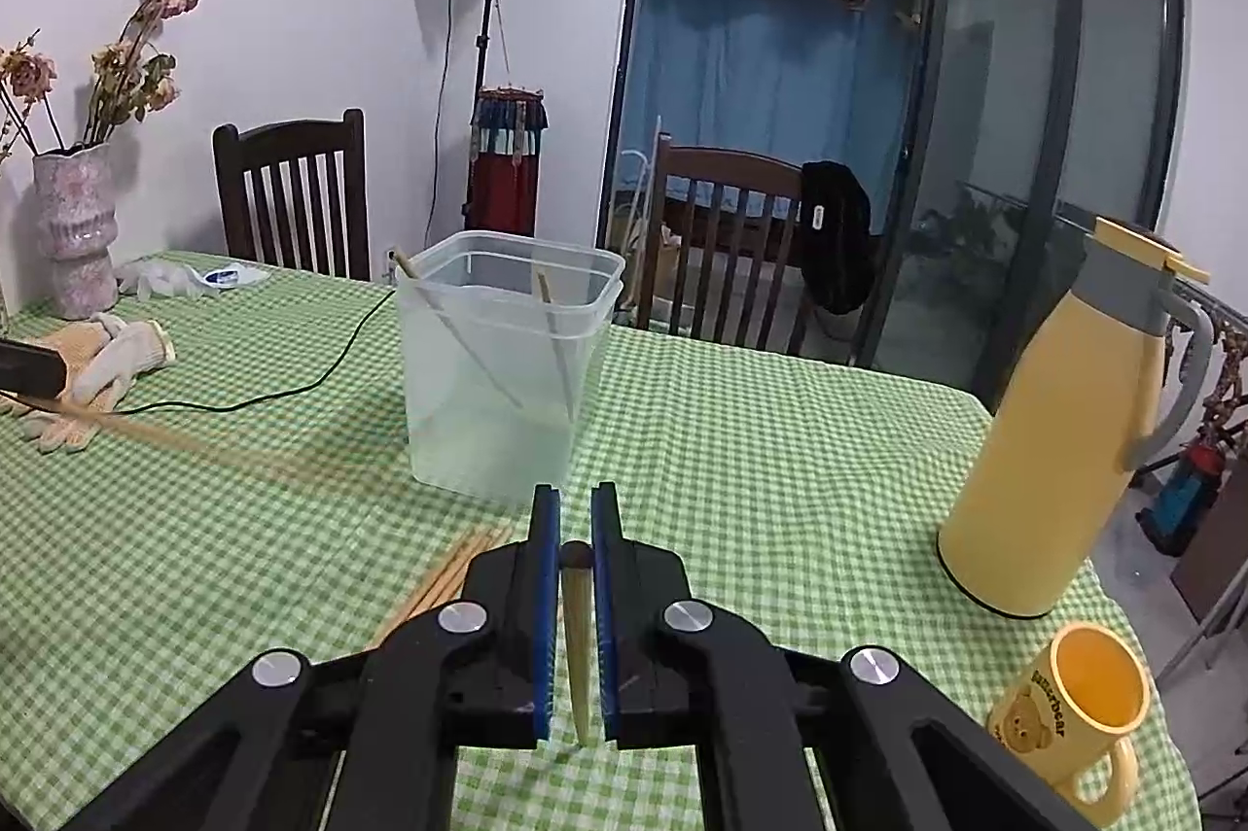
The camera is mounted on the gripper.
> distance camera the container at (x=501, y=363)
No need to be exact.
Around 40 centimeters.
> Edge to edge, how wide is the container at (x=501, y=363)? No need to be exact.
Around 14 centimeters across.
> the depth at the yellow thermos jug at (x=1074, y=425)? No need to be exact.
31 centimeters from the camera.
